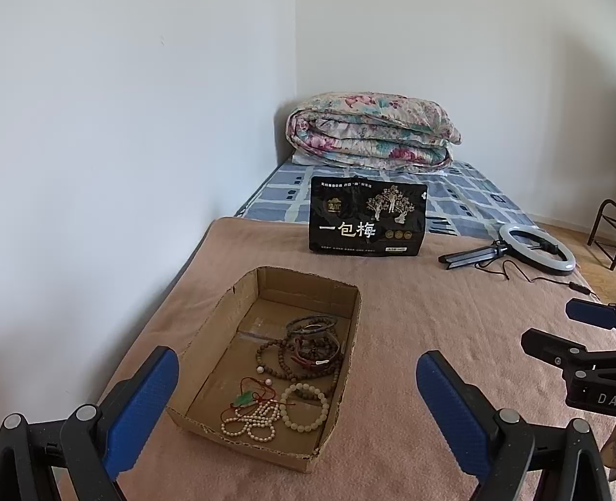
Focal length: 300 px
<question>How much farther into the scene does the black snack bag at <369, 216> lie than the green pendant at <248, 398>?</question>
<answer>The black snack bag at <369, 216> sits 26.2cm further back.</answer>
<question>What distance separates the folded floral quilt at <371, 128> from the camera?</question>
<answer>Maybe 112.7cm.</answer>
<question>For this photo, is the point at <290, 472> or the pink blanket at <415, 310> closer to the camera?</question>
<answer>That would be the point at <290, 472>.</answer>
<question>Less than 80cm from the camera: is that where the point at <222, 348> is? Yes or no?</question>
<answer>Yes</answer>
